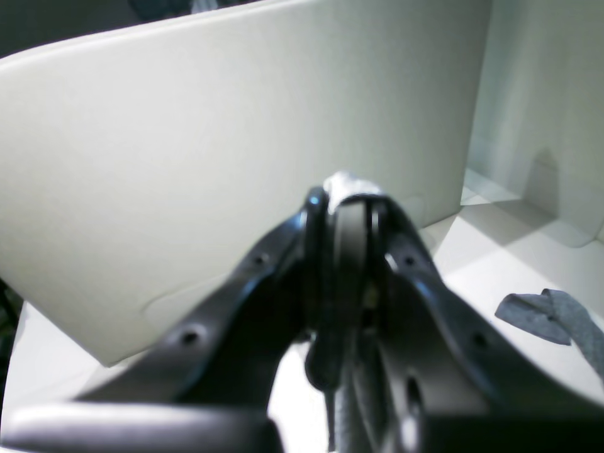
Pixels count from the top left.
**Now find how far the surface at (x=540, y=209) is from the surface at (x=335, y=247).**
Approximately 31.0 in.

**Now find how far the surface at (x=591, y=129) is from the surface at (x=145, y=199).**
Approximately 28.0 in.

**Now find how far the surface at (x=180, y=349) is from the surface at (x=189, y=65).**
Approximately 15.2 in.

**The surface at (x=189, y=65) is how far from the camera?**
Approximately 15.0 in.

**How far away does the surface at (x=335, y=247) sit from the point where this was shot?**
Approximately 3.9 in.

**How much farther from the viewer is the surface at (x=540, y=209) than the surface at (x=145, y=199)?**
Approximately 9.5 in.

